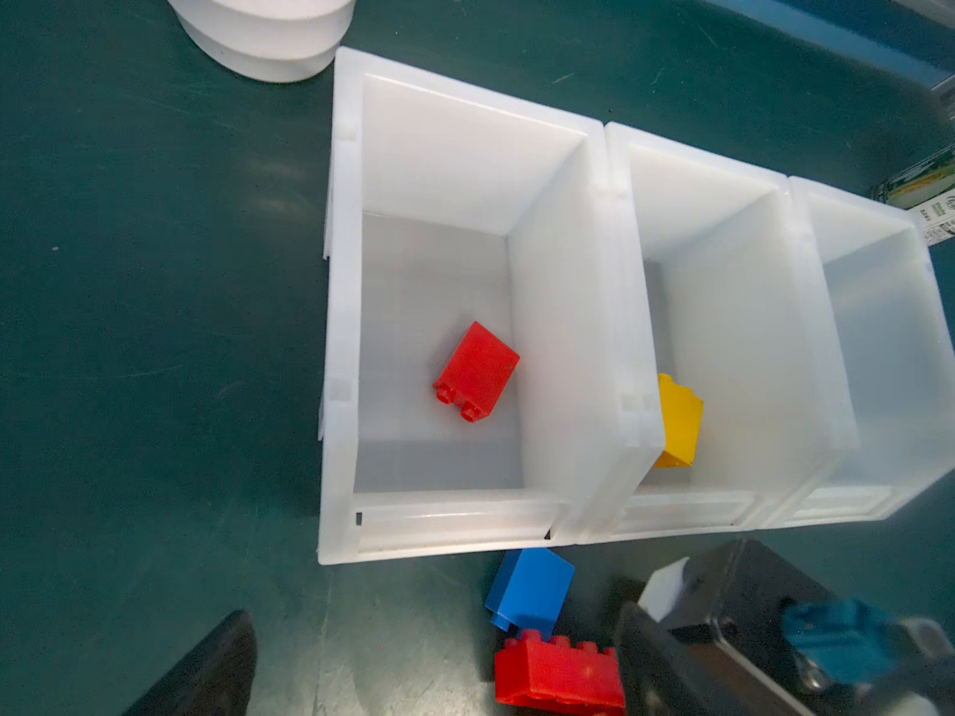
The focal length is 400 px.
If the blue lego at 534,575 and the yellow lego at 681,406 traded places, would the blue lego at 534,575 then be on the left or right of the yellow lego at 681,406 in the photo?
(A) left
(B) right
B
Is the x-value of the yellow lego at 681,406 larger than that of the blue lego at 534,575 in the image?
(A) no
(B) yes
B
